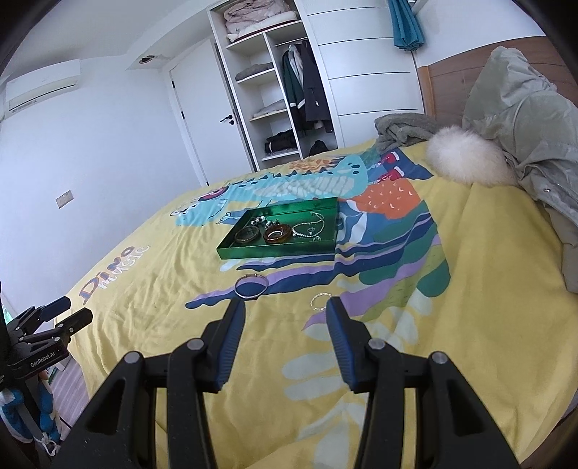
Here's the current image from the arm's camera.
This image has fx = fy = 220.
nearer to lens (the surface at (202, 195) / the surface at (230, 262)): The surface at (230, 262).
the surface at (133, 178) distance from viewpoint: 1.83 m.
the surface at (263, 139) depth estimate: 1.91 m.
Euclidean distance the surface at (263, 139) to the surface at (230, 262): 1.70 m.
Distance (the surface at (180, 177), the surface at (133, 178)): 0.69 m.
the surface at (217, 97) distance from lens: 1.88 m.
